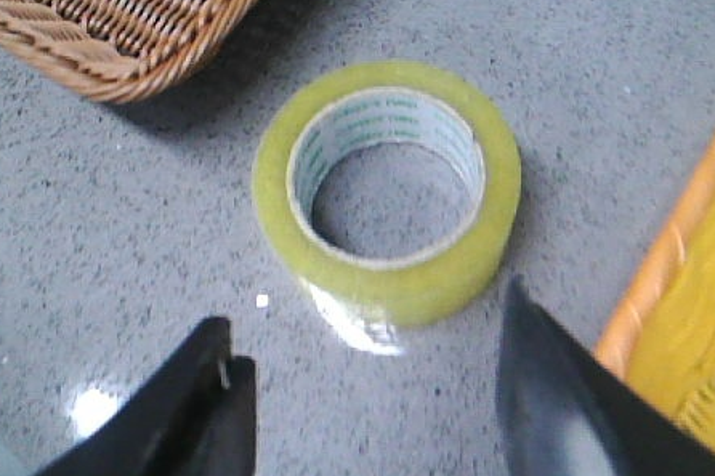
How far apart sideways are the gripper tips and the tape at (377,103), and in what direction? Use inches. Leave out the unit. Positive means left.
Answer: -0.2
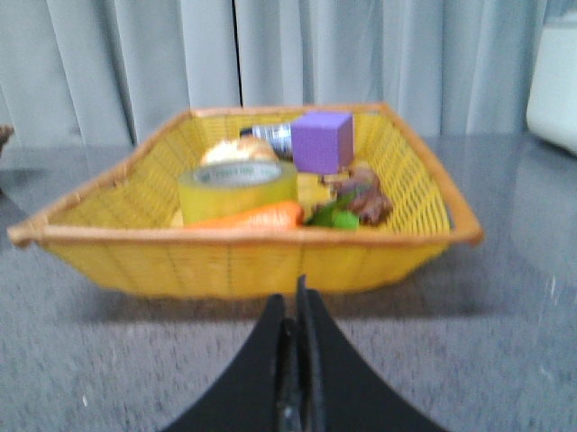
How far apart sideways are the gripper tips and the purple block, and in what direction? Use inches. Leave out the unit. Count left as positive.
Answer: -1.4
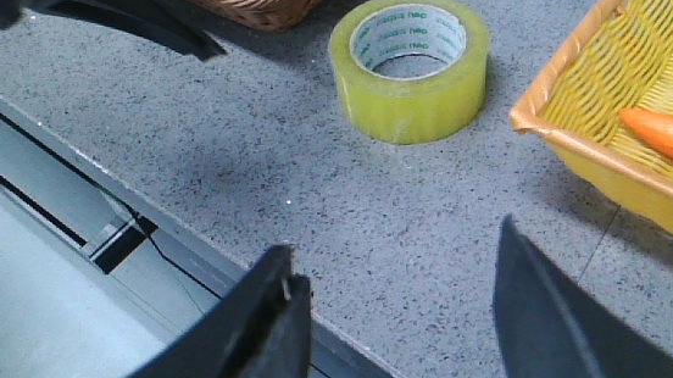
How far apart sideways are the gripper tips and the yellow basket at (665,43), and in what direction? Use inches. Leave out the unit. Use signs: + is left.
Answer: -7.7
